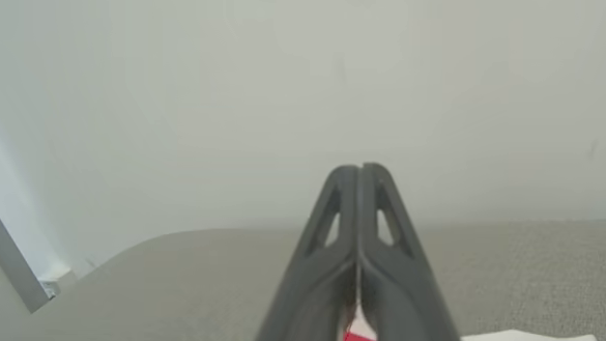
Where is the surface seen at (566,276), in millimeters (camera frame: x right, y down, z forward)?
(183, 74, 333)

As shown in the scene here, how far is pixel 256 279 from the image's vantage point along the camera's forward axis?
0.49 metres

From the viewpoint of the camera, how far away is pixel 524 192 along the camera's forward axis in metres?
0.56

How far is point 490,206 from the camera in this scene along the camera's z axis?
582 mm

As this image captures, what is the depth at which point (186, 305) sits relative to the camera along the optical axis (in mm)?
490

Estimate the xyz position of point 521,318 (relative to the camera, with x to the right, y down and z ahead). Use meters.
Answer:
(0.138, 0.094, 0.305)

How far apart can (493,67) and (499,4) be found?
2.54 inches

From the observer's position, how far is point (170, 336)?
44.5 centimetres

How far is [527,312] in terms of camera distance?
12.18 inches

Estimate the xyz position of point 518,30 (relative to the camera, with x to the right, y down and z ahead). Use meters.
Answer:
(0.220, -0.144, 0.493)

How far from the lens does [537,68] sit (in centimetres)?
50.0

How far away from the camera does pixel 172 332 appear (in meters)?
0.45

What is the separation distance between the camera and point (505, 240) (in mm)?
407
